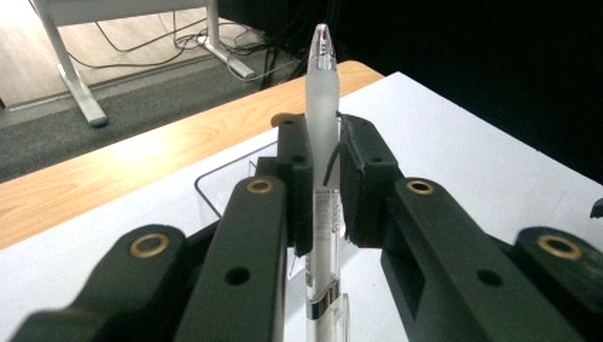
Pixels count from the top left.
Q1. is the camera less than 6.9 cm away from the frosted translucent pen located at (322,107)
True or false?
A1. false

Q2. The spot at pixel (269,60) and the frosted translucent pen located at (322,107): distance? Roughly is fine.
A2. 181 cm

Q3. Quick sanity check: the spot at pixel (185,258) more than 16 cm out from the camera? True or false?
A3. false

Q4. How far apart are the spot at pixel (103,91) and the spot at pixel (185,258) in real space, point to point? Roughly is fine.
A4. 164 cm

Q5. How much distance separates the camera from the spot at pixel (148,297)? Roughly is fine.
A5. 5 cm

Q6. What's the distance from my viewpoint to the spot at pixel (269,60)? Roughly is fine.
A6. 180 cm

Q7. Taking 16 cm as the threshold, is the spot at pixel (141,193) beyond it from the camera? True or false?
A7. true

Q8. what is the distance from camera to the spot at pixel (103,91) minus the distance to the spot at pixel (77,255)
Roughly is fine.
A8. 115 cm

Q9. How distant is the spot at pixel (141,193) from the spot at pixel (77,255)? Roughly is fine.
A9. 7 cm

